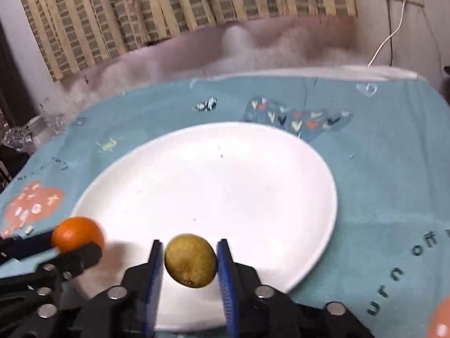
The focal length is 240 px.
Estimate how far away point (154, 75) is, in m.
1.05
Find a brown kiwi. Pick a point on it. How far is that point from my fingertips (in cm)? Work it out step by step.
Where the fingertips would meet: at (193, 252), depth ~ 12.9 cm
Brown kiwi: at (190, 259), depth ~ 11.1 cm
Ahead = object depth - fingertip depth = 11.1 - 12.9 = -1.8 cm
Right of the fingertips ~ -0.2 cm
Down from the fingertips ~ -0.2 cm
Straight-line distance = sqrt(ahead**2 + right**2 + down**2) = sqrt((-1.8)**2 + (-0.2)**2 + (-0.2)**2) = 1.8 cm
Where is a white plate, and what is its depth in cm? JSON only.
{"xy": [234, 185], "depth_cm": 25.4}
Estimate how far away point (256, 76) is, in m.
0.47
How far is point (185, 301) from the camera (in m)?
0.17
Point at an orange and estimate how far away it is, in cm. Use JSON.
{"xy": [77, 234], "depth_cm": 16.5}
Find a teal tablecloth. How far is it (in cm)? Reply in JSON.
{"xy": [390, 204], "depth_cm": 15.2}
